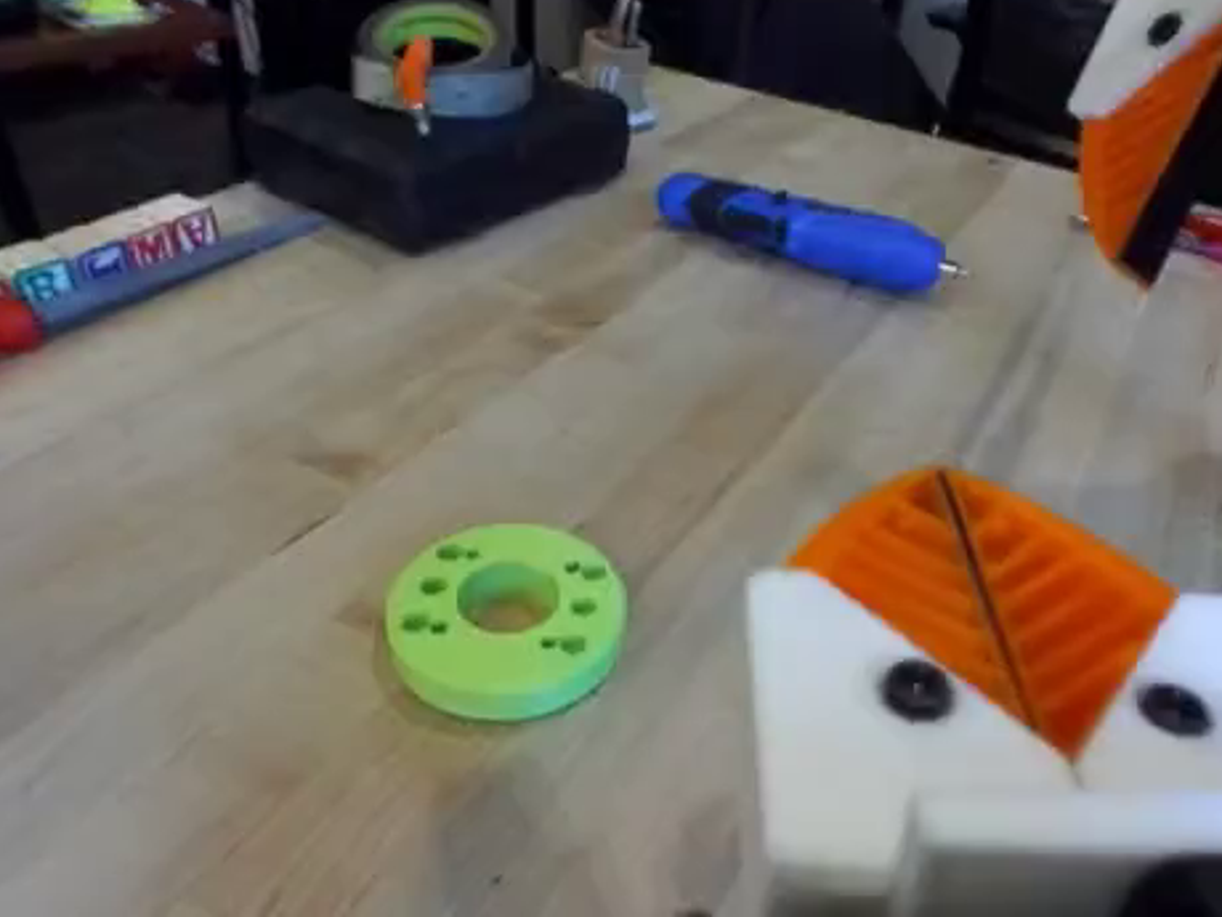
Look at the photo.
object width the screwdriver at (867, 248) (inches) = 1.7
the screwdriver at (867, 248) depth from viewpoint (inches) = 25.0
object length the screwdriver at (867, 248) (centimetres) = 22.3
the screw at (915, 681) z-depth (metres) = 0.112
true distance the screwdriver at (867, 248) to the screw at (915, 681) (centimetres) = 55.1
